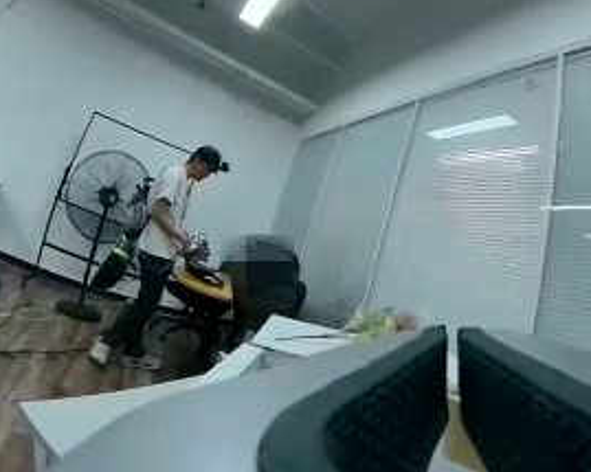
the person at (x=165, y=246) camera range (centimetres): 286
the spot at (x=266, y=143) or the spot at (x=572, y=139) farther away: spot at (x=266, y=143)
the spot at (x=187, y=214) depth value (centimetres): 434
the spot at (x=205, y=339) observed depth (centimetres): 338
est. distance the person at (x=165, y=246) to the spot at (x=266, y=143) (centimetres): 222
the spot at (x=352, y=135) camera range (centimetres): 317
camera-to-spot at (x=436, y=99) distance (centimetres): 208
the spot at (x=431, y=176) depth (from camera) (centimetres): 196
